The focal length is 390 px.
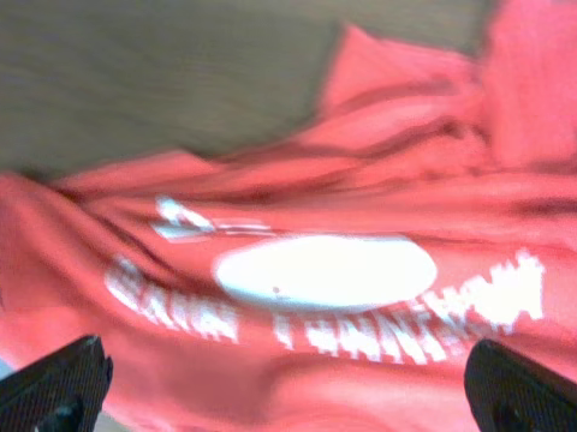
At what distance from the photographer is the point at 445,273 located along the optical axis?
0.907 feet

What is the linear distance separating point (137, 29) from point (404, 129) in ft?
0.750

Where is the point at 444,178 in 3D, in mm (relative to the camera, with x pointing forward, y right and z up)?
(276, 110, 27)

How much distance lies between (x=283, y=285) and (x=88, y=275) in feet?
0.441

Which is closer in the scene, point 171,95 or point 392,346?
point 392,346

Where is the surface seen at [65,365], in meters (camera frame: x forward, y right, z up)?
(0.078, -0.045, -0.030)

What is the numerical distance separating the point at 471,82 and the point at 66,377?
318 millimetres

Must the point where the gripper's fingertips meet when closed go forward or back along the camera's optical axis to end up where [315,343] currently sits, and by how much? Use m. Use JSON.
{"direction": "forward", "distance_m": 0.170}

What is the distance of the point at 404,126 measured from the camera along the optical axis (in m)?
0.287

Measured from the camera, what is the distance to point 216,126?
0.306 metres

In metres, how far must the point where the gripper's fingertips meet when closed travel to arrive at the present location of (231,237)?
0.184

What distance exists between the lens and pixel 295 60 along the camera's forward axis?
1.019 ft

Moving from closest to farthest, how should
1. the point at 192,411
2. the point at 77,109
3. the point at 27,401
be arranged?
the point at 27,401 < the point at 192,411 < the point at 77,109

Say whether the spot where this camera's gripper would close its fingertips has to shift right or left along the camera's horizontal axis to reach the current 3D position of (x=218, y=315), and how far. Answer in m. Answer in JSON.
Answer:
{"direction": "left", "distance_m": 0.047}

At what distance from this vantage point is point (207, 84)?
310 mm

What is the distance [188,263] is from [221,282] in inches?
1.10

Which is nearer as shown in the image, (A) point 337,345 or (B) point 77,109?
(A) point 337,345

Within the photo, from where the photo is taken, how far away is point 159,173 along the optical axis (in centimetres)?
28.9

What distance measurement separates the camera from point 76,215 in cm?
27.6

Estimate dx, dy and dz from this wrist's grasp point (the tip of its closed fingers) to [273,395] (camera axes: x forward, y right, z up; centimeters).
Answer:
(17.2, -1.0, -8.9)

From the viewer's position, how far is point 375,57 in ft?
1.003

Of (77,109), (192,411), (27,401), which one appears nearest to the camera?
(27,401)

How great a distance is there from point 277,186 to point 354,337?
11.8 cm

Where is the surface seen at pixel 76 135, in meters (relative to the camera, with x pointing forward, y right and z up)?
(0.307, -0.168, 0.064)

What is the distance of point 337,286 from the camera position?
0.275 meters
